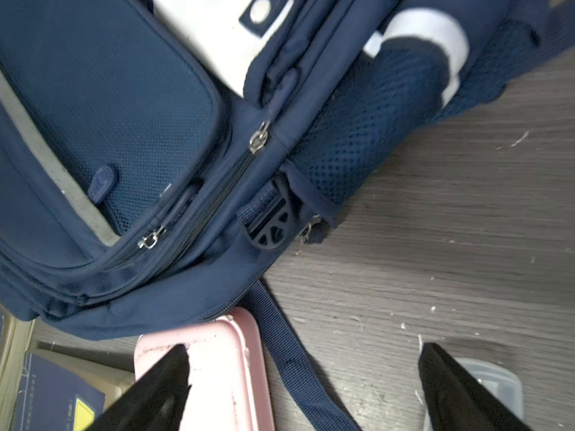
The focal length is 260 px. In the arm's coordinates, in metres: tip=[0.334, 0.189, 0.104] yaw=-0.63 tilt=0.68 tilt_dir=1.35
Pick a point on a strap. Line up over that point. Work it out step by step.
Strap: pixel (332, 421)
Going straight down, the gripper lands at: (353, 306)
Gap right in the image ≈ -0.015 m
Gap up in the image ≈ -0.069 m
Image right, in the arm's axes = (cos(yaw), sin(yaw)) = (cos(-0.63), sin(-0.63)) = (0.808, -0.589)
Image up, in the arm's axes = (-sin(yaw), cos(yaw)) = (0.589, 0.808)
Move = gap right * image right + gap up * image up = -0.015 * (0.808, -0.589) + (-0.069) * (0.589, 0.808) = (-0.053, -0.047) m
Target = tip + move = (0.334, 0.189) + (-0.053, -0.047) = (0.281, 0.142) m
Length of the move = sqrt((-0.053)^2 + (-0.047)^2) = 0.071 m
Already lined up (within 0.02 m)? 0.071 >= 0.02, so no
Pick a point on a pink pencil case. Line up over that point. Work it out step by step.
Pink pencil case: pixel (228, 405)
Going straight down, the gripper lands at: (353, 306)
Gap right in the image ≈ -0.074 m
Gap up in the image ≈ -0.055 m
Image right, in the arm's axes = (cos(yaw), sin(yaw)) = (cos(-0.63), sin(-0.63)) = (0.808, -0.589)
Image up, in the arm's axes = (-sin(yaw), cos(yaw)) = (0.589, 0.808)
Move = gap right * image right + gap up * image up = -0.074 * (0.808, -0.589) + (-0.055) * (0.589, 0.808) = (-0.092, -0.001) m
Target = tip + move = (0.334, 0.189) + (-0.092, -0.001) = (0.242, 0.188) m
Length of the move = sqrt((-0.092)^2 + (-0.001)^2) = 0.092 m
Already lined up (within 0.02 m)? 0.092 >= 0.02, so no
